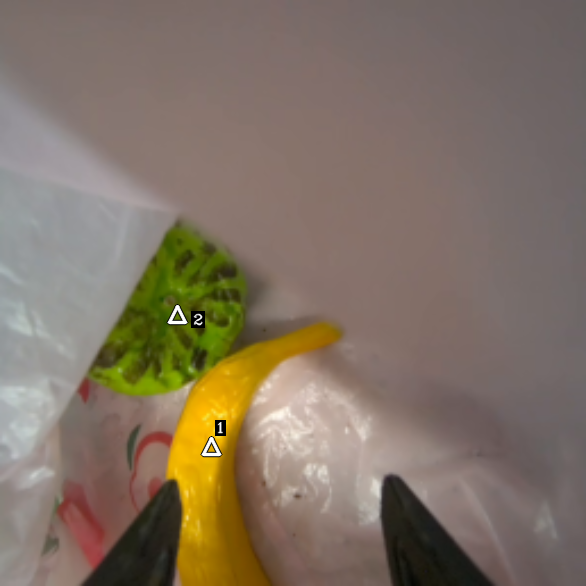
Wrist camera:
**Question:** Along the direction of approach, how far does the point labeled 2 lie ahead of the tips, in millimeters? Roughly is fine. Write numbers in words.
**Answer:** Sixty-five millimetres.

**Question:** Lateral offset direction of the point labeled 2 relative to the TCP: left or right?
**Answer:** Left.

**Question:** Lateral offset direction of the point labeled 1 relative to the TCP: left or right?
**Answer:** Left.

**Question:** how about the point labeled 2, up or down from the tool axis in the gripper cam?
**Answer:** Up.

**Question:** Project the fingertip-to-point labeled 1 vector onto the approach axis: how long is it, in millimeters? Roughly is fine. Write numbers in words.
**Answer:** Forty-one millimetres.

